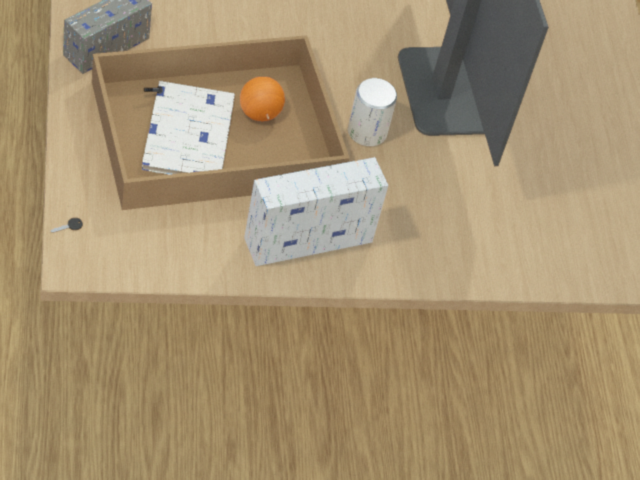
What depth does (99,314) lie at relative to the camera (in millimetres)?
3599

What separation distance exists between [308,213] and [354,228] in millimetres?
118

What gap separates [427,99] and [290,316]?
0.804 meters

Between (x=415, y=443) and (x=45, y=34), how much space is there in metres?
1.430

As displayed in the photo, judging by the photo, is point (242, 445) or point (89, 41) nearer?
point (89, 41)

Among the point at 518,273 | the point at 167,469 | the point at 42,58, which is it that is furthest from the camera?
the point at 42,58

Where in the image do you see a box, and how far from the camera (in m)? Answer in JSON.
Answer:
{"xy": [314, 211], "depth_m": 2.698}

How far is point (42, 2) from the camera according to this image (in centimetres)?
415.0

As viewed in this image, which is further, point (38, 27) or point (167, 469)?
point (38, 27)

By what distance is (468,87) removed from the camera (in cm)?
308.5

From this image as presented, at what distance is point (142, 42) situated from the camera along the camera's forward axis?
304.7cm

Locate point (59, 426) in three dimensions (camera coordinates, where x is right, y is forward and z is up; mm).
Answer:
(-547, 3414, -392)

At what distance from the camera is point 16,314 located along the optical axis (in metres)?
3.567

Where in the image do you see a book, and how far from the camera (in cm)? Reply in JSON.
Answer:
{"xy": [188, 130], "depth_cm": 290.9}

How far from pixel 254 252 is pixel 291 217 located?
112 millimetres

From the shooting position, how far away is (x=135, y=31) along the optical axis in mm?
3004

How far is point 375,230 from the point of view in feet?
9.219

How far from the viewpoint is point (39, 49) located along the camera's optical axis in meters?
4.051

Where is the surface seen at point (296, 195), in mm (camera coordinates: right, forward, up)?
(-39, 2670, 73)
